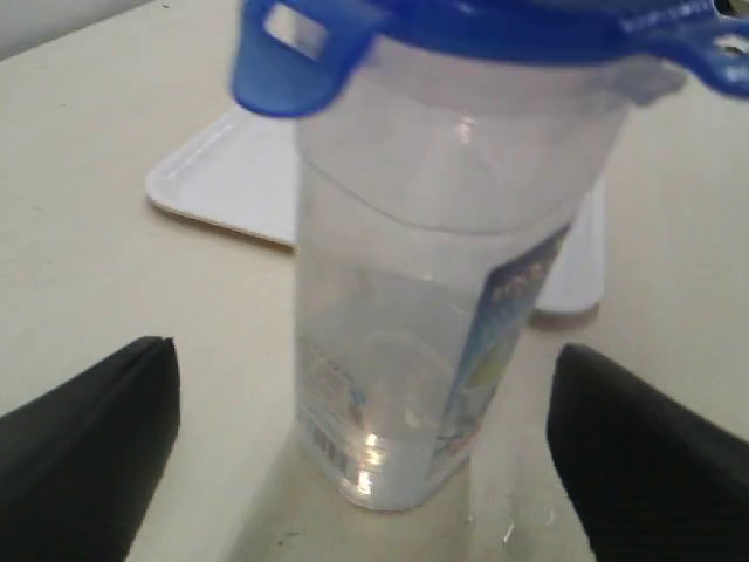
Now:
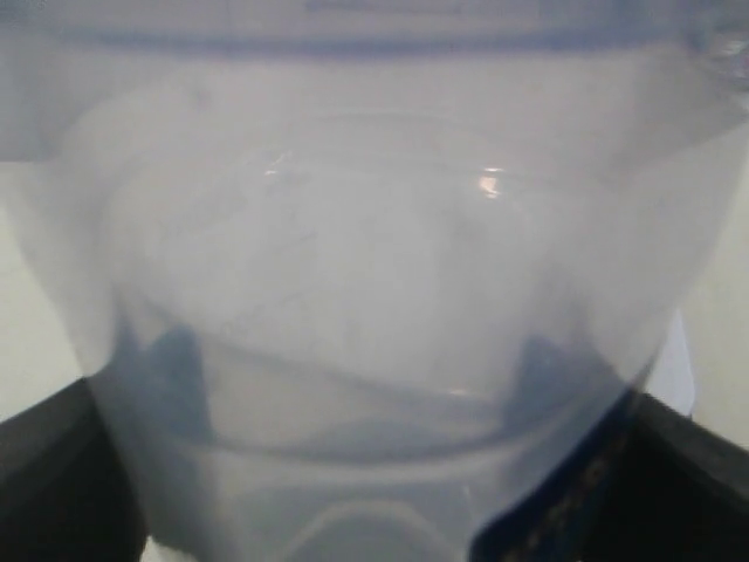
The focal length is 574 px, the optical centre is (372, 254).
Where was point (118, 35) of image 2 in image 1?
out of view
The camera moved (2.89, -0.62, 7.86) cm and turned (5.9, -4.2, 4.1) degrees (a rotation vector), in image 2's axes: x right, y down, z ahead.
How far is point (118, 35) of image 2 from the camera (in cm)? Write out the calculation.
Same point in image 1: out of view, so can't triangulate
Estimated depth ≈ 31.2 cm
